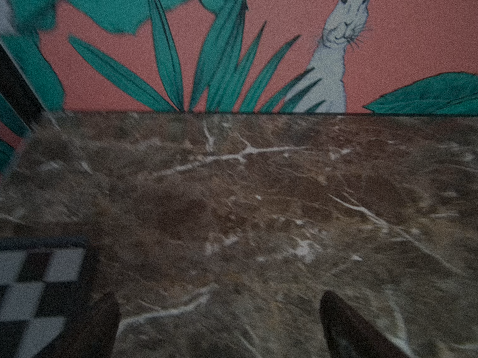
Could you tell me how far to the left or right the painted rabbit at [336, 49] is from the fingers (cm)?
right: 20.7 cm

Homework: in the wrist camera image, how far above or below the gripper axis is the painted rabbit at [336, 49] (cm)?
up: 11.6 cm

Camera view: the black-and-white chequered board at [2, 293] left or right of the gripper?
left

